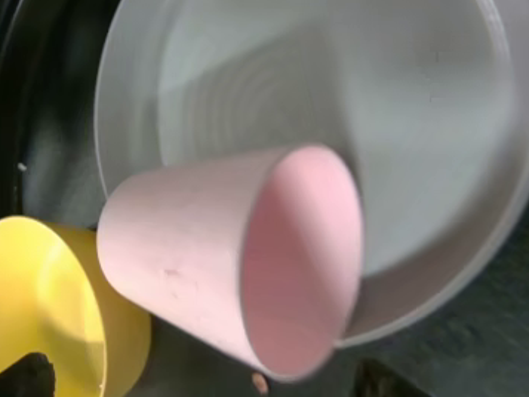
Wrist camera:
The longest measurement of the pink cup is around ten centimetres.
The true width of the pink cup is seven centimetres.
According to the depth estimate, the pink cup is fourteen centimetres from the camera.
